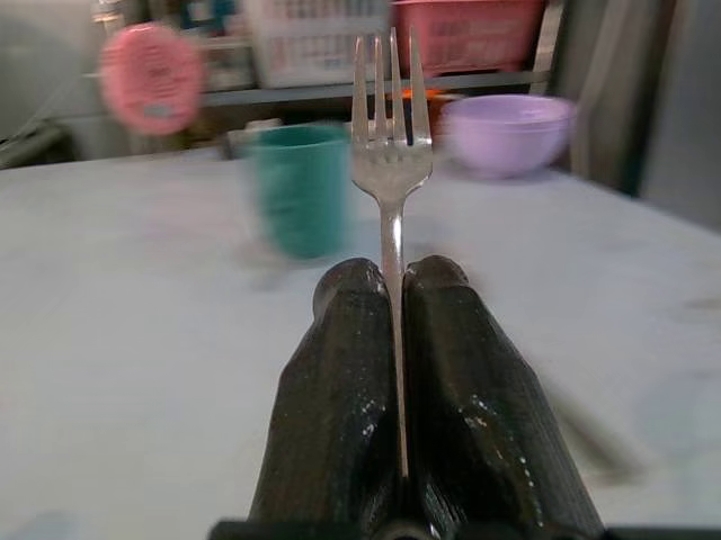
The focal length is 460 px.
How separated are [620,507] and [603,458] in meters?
0.02

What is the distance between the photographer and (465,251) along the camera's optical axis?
0.34m

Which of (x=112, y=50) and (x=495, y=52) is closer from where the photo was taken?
(x=112, y=50)

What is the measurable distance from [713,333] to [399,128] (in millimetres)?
231

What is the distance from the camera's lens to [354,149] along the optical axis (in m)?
0.12

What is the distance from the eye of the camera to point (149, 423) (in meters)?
0.20

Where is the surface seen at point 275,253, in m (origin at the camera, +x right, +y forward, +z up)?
(-0.065, 0.354, 0.008)

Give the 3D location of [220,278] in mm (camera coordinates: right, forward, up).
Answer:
(-98, 321, -10)

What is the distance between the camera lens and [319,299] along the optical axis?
86mm

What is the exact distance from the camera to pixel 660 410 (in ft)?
0.65

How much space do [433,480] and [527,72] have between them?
0.87 meters

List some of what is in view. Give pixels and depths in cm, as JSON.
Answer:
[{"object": "fork", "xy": [389, 170], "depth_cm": 11.7}]

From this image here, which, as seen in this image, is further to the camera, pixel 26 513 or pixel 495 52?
pixel 495 52

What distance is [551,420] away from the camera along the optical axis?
0.06 m

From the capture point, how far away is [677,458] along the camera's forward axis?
0.574 feet

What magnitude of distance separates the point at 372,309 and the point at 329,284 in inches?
0.69

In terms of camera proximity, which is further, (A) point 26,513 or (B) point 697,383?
(B) point 697,383

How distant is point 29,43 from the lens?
0.88 meters
